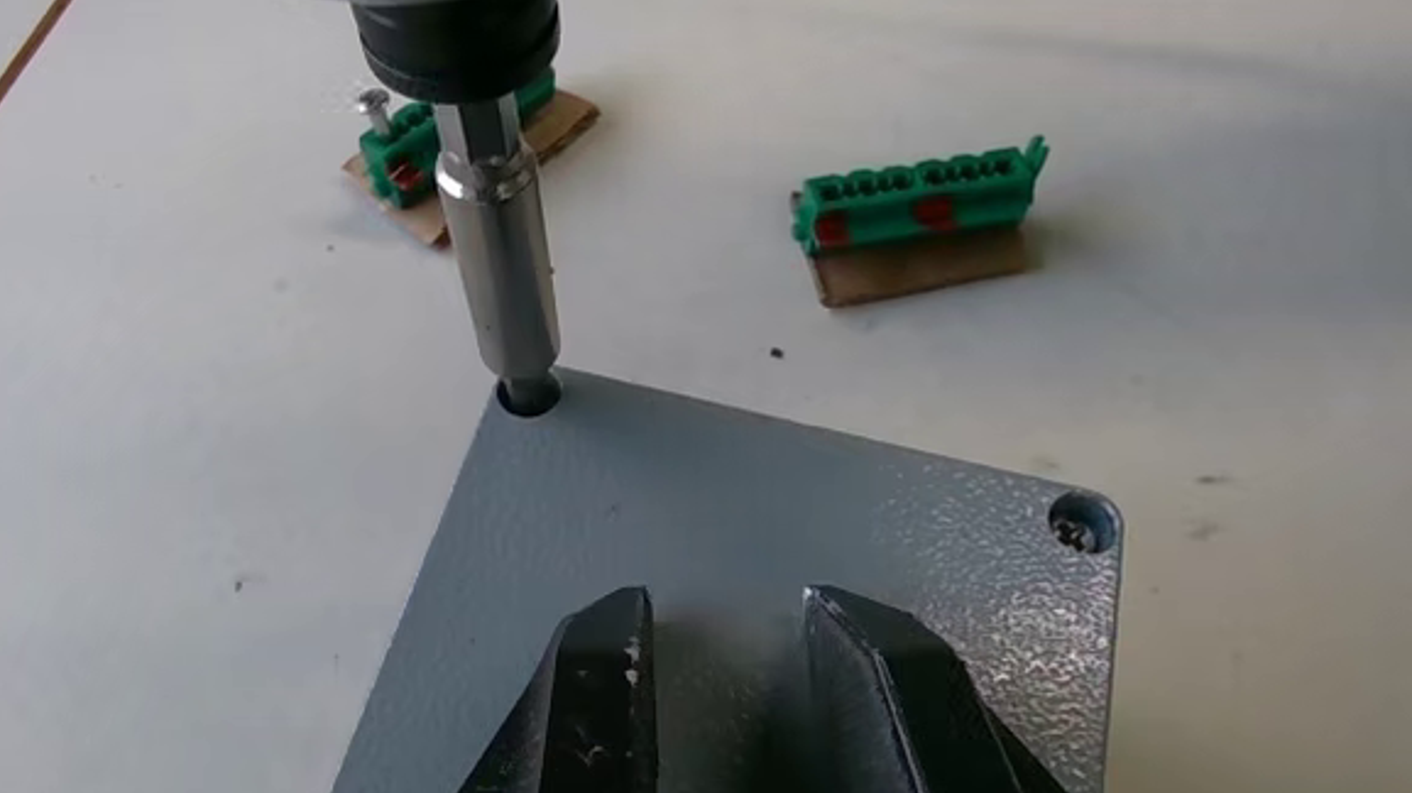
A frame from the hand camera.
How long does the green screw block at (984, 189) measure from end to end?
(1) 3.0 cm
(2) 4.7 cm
2
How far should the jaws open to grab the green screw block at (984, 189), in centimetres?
1.4 cm.
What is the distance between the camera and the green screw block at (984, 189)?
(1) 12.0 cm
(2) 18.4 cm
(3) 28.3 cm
2
